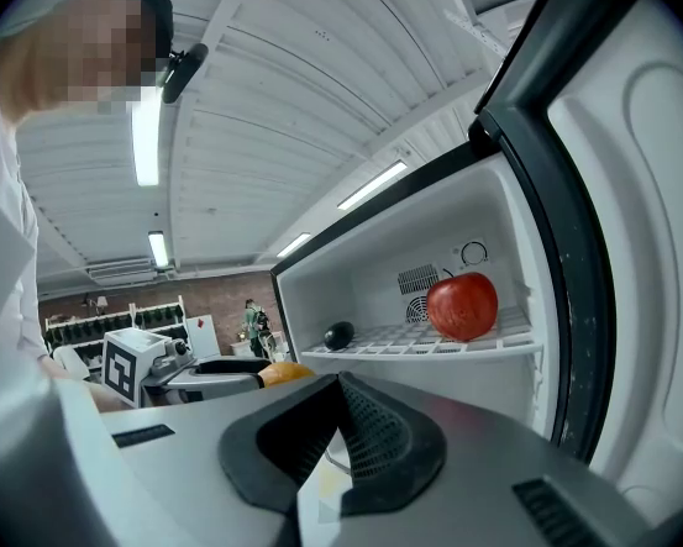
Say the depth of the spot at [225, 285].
Roughly 3850 millimeters

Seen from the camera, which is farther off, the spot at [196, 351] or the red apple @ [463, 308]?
The spot at [196, 351]

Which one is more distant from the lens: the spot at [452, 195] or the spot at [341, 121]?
The spot at [341, 121]

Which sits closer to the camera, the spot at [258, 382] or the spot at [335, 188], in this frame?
The spot at [258, 382]

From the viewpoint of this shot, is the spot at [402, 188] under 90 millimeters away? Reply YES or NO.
NO

